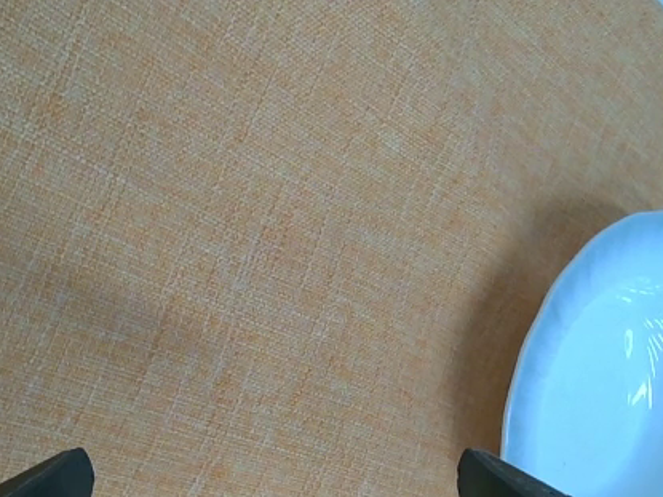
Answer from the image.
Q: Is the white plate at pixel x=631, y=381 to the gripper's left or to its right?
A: Right, I think.
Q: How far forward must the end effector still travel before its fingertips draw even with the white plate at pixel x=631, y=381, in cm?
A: Approximately 9.0 cm.
